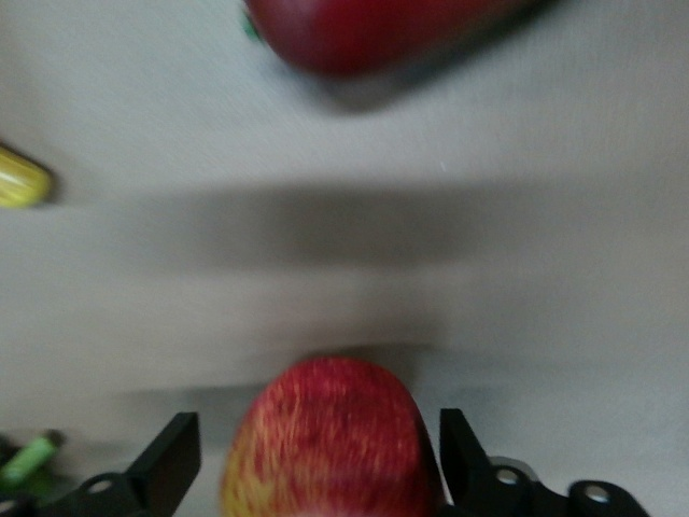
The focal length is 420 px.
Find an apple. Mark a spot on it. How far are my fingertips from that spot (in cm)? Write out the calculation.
Where the fingertips would meet: pixel (321, 421), depth ≈ 16.4 cm
Apple: pixel (331, 442), depth ≈ 11.3 cm
Ahead = object depth - fingertip depth = 11.3 - 16.4 = -5.1 cm
Right of the fingertips ≈ 0.6 cm
Down from the fingertips ≈ -1.4 cm
Distance = sqrt(ahead^2 + right^2 + down^2) = sqrt((-5.1)^2 + 0.6^2 + (-1.4)^2) = 5.3 cm
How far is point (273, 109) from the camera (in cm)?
13.0
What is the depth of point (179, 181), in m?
0.138
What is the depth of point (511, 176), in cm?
13.6
